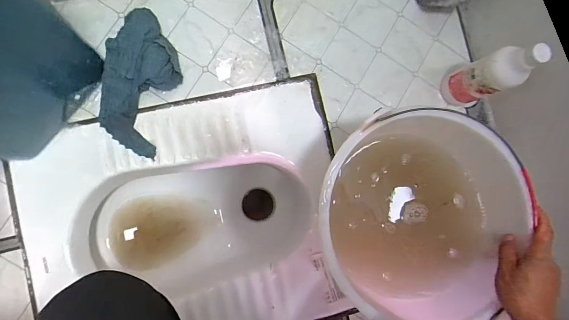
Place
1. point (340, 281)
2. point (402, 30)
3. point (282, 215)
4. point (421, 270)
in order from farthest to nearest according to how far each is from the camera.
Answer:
point (282, 215)
point (402, 30)
point (421, 270)
point (340, 281)

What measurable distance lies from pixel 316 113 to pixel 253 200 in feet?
0.919

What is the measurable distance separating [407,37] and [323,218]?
1.384 ft

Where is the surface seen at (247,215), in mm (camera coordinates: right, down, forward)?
(-89, 132, 787)

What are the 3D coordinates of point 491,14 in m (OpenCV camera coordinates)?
(0.379, -0.266, 0.609)

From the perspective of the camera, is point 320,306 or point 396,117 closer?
point 396,117

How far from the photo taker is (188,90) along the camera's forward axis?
602 millimetres

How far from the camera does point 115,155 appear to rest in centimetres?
59.0

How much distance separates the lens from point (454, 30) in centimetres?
66.1

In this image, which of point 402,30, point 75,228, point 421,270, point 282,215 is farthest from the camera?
point 282,215

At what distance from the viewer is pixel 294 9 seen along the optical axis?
0.630 meters

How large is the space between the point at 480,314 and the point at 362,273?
156mm

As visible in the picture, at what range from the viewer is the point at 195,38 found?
60.6 centimetres

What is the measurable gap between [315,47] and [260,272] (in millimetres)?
433

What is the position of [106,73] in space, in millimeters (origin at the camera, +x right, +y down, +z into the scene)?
(-303, -148, 565)

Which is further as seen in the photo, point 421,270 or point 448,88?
point 448,88

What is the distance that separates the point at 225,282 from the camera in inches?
23.30

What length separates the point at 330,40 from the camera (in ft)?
2.092

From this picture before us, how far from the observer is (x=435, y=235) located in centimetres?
48.9

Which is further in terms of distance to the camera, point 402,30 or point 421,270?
point 402,30

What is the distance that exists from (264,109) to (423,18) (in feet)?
1.155

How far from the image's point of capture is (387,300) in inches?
19.42

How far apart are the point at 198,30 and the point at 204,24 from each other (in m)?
0.016
